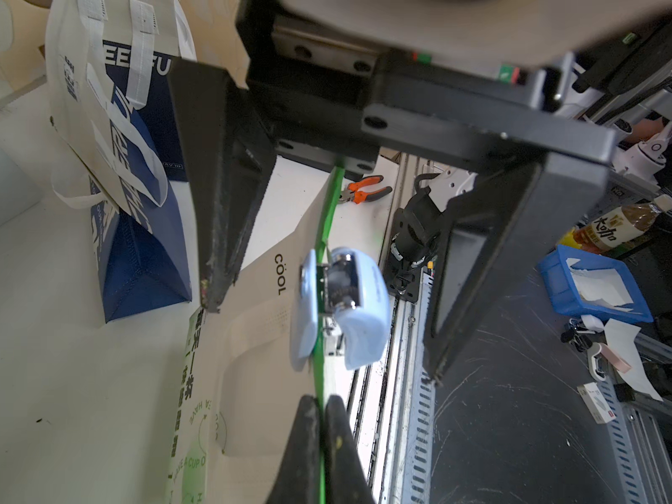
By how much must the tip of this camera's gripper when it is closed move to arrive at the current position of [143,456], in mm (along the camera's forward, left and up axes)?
(206, 210, -162)

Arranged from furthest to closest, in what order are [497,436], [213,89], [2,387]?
[497,436]
[2,387]
[213,89]

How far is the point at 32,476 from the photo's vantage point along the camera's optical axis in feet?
0.88

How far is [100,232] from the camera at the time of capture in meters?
0.30

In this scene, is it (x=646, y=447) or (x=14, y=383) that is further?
(x=646, y=447)

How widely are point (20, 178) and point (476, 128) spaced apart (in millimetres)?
548

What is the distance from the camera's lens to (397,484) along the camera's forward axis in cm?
36.7

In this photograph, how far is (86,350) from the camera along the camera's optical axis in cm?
32.8

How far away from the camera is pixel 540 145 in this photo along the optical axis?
8.6 centimetres

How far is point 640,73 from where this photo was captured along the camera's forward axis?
0.28 meters

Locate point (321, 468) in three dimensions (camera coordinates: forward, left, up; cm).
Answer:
(7.2, 0.4, -5.2)

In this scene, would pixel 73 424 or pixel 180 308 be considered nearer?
pixel 73 424

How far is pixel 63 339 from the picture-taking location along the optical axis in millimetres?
326

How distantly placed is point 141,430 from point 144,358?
75 mm

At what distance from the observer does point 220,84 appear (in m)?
0.09

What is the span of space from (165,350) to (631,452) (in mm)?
762

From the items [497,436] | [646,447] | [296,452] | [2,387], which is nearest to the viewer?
[296,452]

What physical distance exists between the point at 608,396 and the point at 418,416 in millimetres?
401

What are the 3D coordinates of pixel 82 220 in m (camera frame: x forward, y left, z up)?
(0.399, 0.378, 0.044)

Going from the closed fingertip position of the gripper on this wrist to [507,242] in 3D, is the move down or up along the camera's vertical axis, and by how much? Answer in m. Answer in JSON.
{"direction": "up", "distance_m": 0.053}

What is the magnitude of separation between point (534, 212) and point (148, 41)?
0.47 metres

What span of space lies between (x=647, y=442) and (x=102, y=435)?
84.2cm

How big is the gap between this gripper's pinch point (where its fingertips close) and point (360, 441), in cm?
34.2

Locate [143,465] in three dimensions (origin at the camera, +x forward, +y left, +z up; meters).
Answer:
(0.298, 0.212, -0.219)

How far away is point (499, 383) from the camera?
1.601 ft

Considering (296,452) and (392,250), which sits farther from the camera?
(392,250)

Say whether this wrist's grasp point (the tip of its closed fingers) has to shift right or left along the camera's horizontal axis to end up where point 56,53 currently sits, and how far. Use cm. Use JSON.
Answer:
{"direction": "left", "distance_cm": 23.3}
